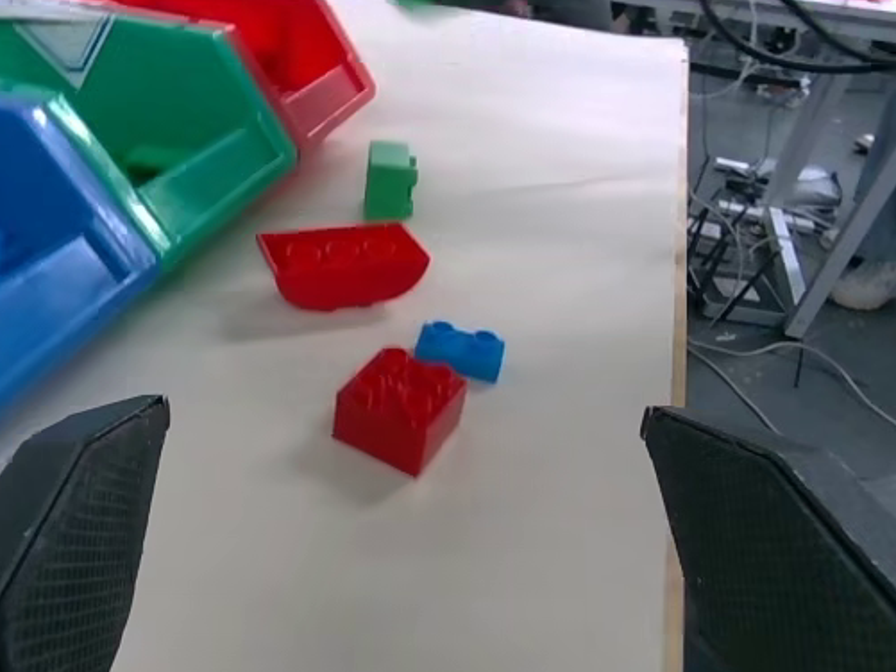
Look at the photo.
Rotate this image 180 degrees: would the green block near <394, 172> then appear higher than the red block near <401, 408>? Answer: no
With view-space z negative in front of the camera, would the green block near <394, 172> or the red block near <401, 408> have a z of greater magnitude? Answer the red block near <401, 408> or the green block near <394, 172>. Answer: the green block
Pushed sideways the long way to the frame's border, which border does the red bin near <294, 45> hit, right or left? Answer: right
